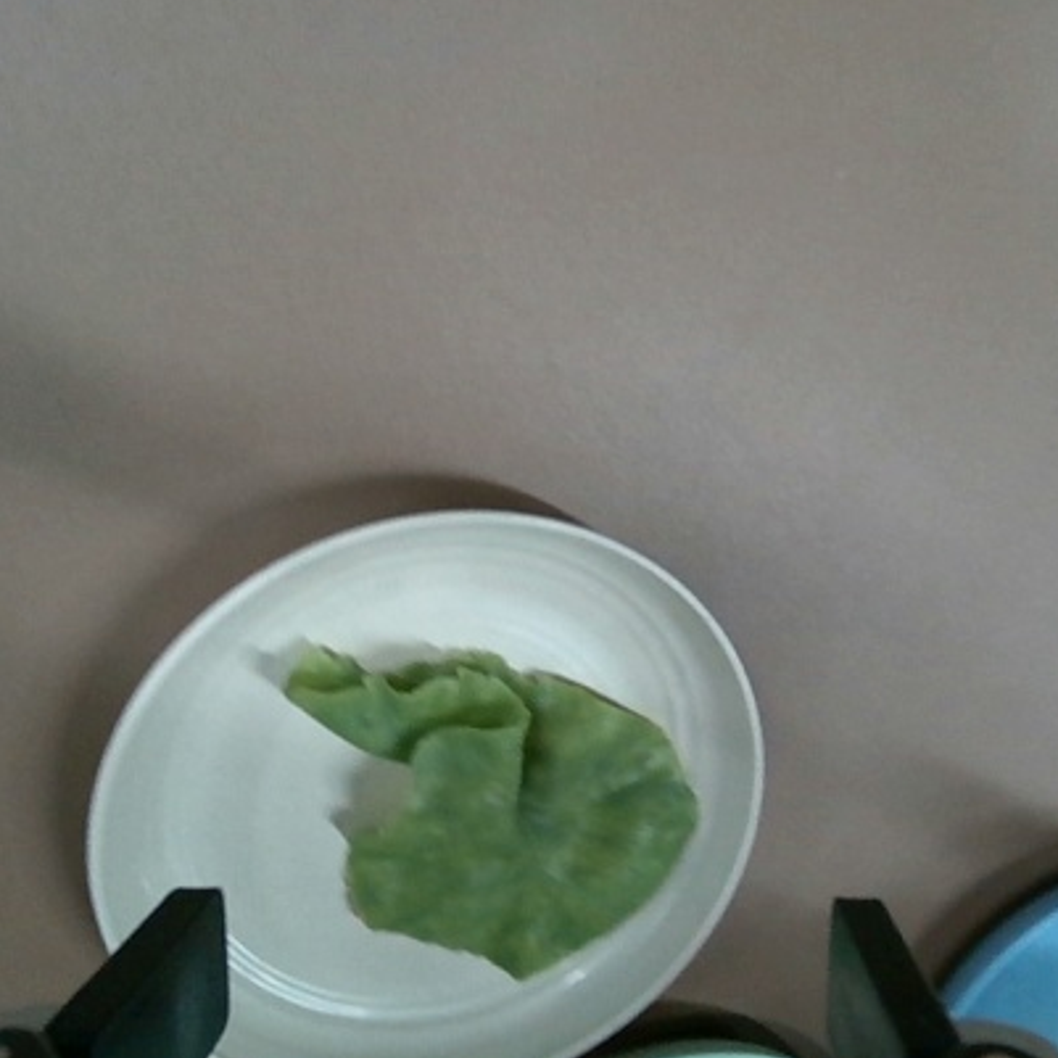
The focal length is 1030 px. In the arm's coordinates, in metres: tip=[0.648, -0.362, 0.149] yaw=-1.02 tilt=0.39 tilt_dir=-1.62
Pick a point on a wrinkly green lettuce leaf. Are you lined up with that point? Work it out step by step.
Wrinkly green lettuce leaf: at (523, 816)
Where the gripper would land: (396, 641)
Offset right in the image ≈ 0.032 m
Offset up in the image ≈ -0.060 m
Image right, in the arm's axes = (cos(yaw), sin(yaw)) = (cos(-1.02), sin(-1.02)) = (0.523, -0.852)
Image up, in the arm's axes = (-sin(yaw), cos(yaw)) = (0.852, 0.523)
Move = offset right · image right + offset up · image up = 0.032 · (0.523, -0.852) + (-0.060) · (0.852, 0.523) = (-0.034, -0.059) m
Target = tip + move = (0.648, -0.362) + (-0.034, -0.059) = (0.614, -0.421) m
Distance to move = √((-0.034)² + (-0.059)²) = 0.068 m
Lined up (within 0.02 m)? 0.068 ≥ 0.02, so no
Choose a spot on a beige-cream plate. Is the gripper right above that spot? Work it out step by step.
Beige-cream plate: at (191, 737)
Where the gripper would land: (396, 641)
Offset right in the image ≈ -0.058 m
Offset up in the image ≈ -0.017 m
Image right, in the arm's axes = (cos(yaw), sin(yaw)) = (cos(-1.02), sin(-1.02)) = (0.523, -0.852)
Image up, in the arm's axes = (-sin(yaw), cos(yaw)) = (0.852, 0.523)
Move = offset right · image right + offset up · image up = -0.058 · (0.523, -0.852) + (-0.017) · (0.852, 0.523) = (-0.045, 0.041) m
Target = tip + move = (0.648, -0.362) + (-0.045, 0.041) = (0.603, -0.321) m
Distance to move = √((-0.045)² + 0.041²) = 0.061 m
Lined up (within 0.02 m)? 0.061 ≥ 0.02, so no
